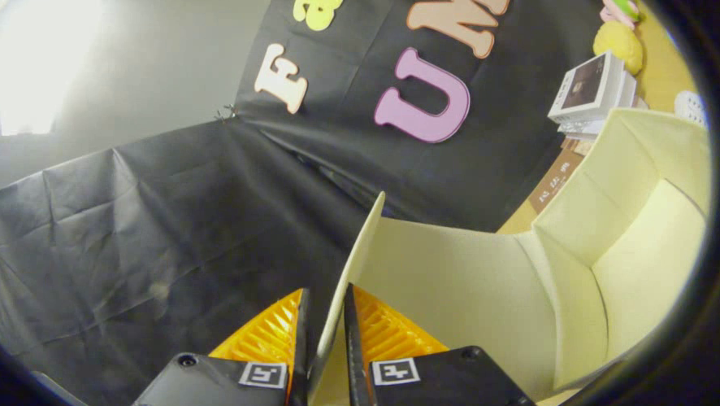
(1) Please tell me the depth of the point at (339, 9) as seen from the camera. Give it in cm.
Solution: I'd estimate 83.0 centimetres.
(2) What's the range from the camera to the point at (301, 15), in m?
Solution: Estimated at 0.901 metres.
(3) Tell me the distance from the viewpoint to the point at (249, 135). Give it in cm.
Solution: Estimated at 115.6 centimetres.
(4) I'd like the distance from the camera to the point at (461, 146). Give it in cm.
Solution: The depth is 90.4 centimetres.
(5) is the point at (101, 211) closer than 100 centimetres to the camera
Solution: yes
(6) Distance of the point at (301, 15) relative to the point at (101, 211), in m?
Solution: I get 1.216 metres.
